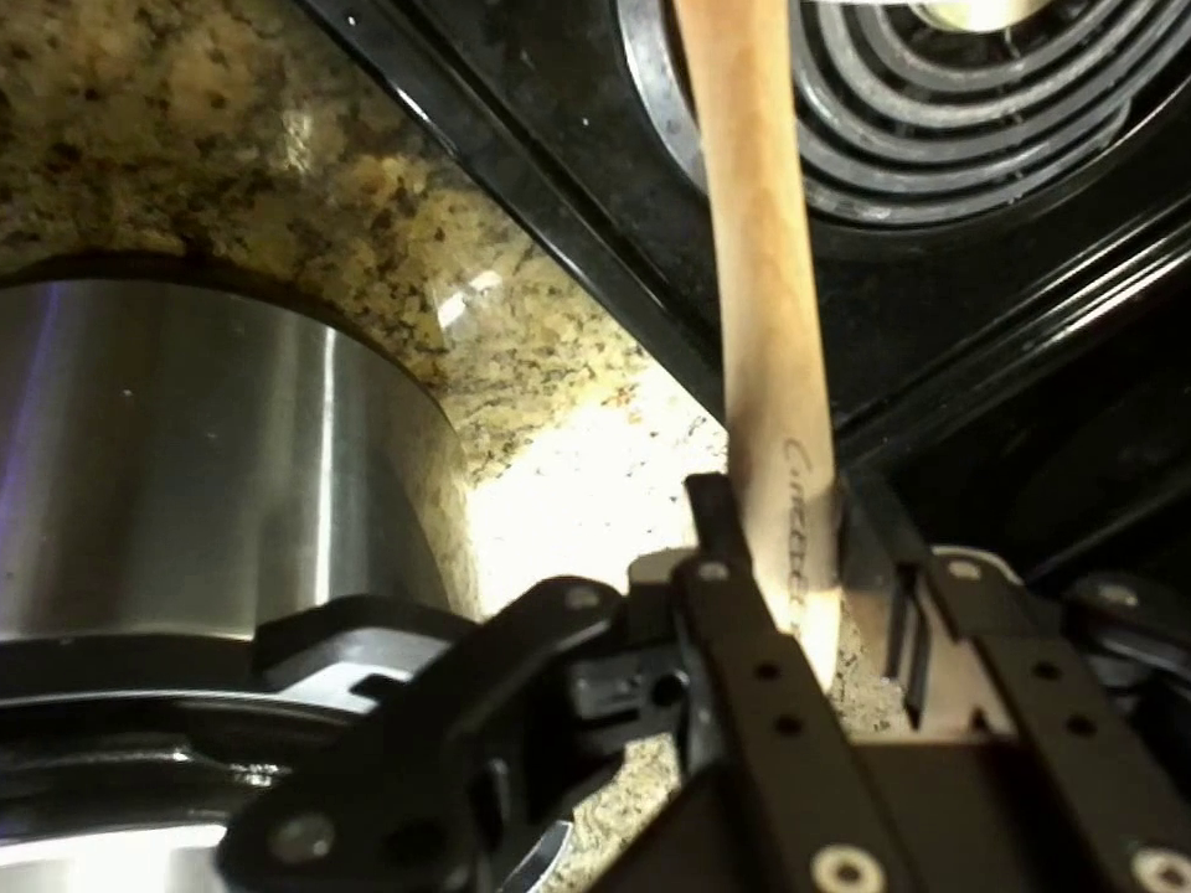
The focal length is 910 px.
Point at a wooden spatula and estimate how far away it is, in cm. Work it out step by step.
Location: (773, 336)
Endpoints: (722, 346), (819, 335)
Size in the image = √((819 − 722)² + (346 − 335)²) = 98 px
True size ≈ 1.7 cm
Depth = focal length × true size ÷ size in the image = 910 × 1.7 ÷ 98 = 15.8 cm
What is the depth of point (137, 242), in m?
0.32
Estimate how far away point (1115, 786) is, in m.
0.08
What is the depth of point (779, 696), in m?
0.09
